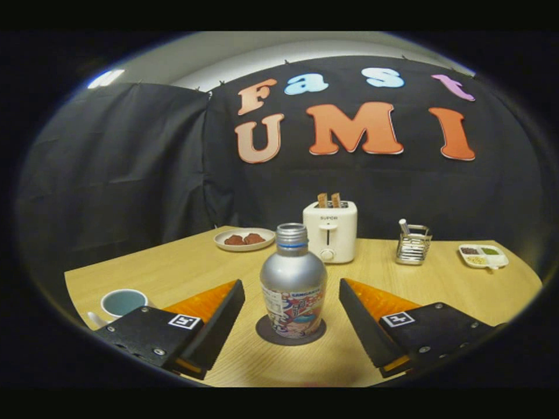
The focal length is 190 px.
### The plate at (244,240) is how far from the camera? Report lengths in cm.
66.6 cm

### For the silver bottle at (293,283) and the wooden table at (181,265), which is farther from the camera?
the wooden table

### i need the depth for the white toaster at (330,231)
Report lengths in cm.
45.3 cm

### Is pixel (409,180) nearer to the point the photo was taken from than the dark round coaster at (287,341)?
no

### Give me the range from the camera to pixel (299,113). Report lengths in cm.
82.7 cm

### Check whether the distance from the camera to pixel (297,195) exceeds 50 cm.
yes

